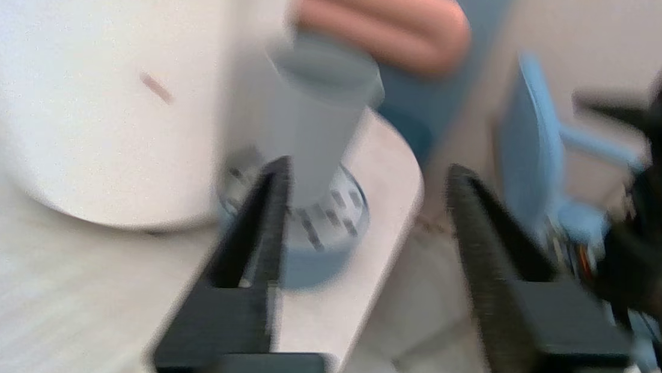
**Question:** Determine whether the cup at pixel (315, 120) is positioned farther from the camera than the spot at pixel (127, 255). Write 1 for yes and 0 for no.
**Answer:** 0

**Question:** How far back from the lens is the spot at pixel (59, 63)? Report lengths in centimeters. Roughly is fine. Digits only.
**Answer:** 24

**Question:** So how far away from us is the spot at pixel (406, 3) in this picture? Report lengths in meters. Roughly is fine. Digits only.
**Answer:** 1.05

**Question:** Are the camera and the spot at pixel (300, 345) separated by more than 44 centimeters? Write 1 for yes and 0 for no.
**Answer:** 0

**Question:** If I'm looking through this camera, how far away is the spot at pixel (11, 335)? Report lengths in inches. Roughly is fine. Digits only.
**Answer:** 10

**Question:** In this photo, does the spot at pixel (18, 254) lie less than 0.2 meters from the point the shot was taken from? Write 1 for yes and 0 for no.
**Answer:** 0

